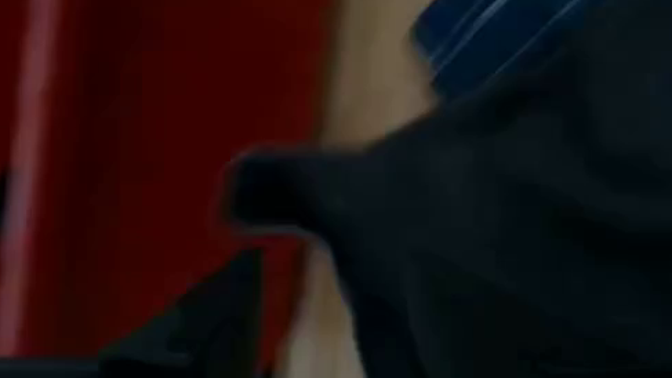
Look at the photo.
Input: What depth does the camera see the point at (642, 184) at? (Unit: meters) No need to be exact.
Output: 0.23 meters
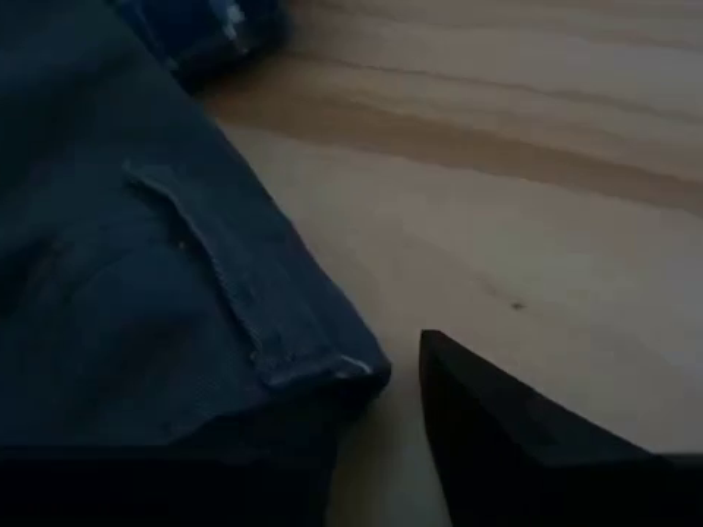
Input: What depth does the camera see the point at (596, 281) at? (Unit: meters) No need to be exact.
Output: 0.12 meters
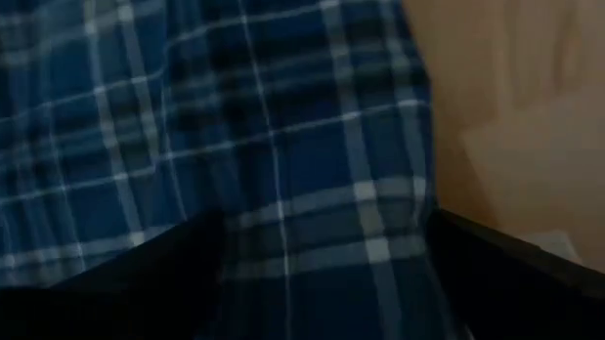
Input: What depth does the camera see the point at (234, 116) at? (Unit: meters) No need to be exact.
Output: 0.12 meters
